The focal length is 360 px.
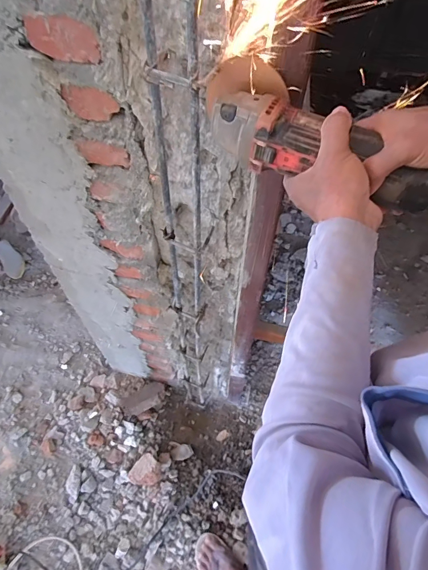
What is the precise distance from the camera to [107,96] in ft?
1.512

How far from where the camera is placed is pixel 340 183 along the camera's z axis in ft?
1.038

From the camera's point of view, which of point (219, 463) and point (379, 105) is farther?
point (379, 105)

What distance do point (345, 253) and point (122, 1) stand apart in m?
0.353

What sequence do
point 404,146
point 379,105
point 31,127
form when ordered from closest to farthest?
point 404,146
point 31,127
point 379,105

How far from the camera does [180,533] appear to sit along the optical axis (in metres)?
1.029

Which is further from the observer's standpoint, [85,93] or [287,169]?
[85,93]

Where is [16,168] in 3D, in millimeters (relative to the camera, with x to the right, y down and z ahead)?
(-331, -195, 594)

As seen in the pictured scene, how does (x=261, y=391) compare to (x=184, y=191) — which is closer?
(x=184, y=191)

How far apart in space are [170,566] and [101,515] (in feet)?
0.818

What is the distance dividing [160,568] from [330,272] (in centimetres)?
109.1

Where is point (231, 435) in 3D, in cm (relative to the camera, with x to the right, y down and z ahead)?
(6.2, 52.4, 123.1)

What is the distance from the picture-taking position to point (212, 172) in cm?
52.4

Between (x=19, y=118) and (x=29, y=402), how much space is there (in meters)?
1.076

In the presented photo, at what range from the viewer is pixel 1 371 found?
4.342 ft

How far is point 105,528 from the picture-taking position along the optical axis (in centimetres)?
104.2

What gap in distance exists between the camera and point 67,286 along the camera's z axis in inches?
34.13

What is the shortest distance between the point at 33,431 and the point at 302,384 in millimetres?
1223

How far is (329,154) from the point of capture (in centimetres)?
32.9

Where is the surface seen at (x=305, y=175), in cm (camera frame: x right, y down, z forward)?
(9.1, -11.0, 36.2)

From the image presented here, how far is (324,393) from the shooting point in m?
0.276

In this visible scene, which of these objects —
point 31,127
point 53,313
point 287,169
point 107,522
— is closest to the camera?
point 287,169

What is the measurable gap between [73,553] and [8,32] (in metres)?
1.232
